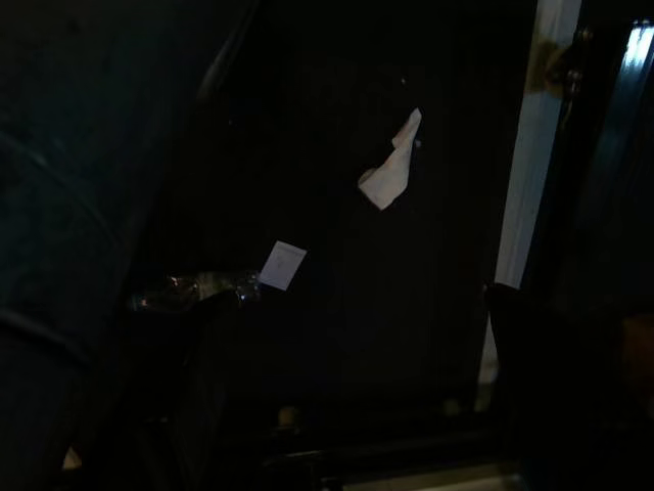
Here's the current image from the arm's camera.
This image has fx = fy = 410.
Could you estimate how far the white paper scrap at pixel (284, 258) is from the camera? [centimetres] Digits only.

65.8

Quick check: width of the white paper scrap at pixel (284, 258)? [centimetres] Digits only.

5.1

